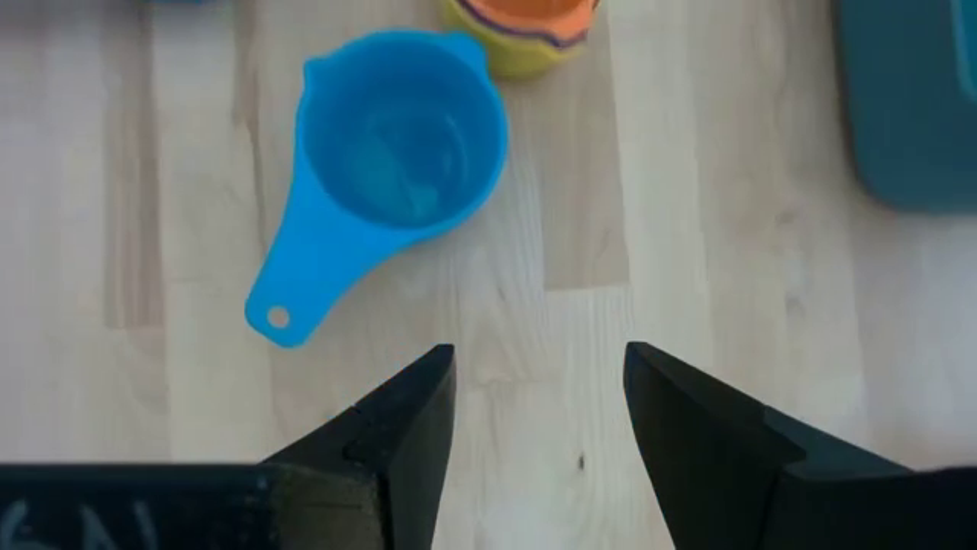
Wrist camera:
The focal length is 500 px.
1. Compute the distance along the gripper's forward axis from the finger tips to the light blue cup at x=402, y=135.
17 centimeters
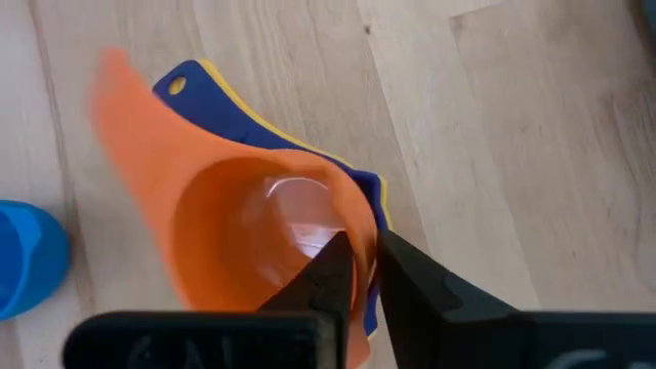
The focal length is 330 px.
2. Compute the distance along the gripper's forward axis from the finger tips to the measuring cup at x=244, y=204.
2 centimeters
